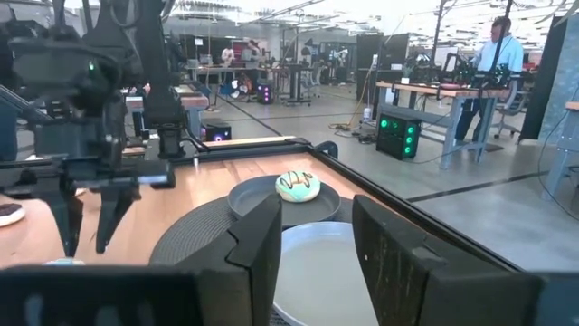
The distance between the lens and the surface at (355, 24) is 4.93m.
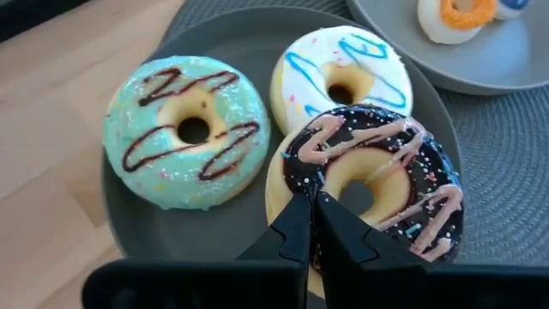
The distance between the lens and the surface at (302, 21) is 0.19m.
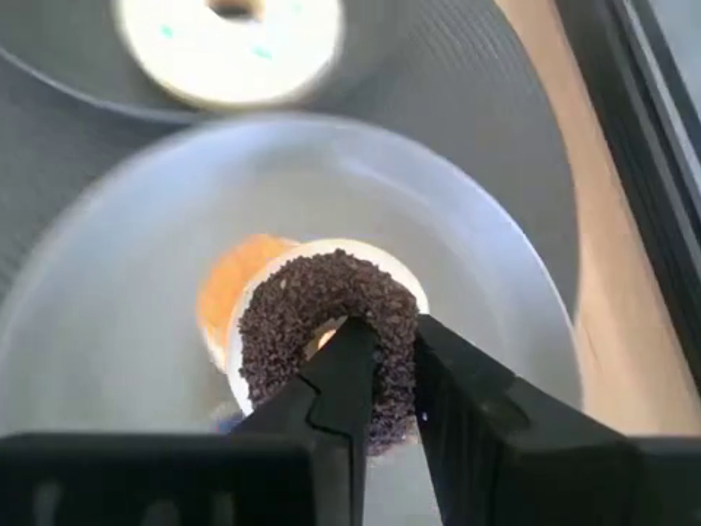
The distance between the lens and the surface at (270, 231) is 0.18m.
